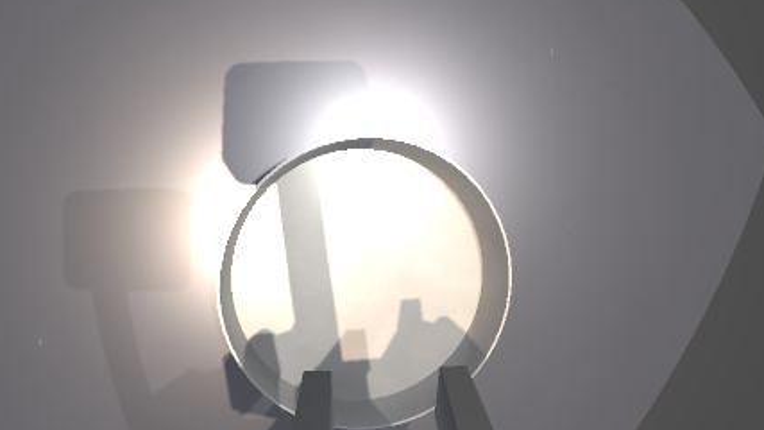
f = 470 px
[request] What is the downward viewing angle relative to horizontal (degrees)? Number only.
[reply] 77
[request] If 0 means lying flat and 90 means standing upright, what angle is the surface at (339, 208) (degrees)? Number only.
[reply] 0
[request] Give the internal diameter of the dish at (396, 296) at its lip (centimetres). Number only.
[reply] 12.5
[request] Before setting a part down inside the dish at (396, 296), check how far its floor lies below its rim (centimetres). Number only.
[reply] 2.3
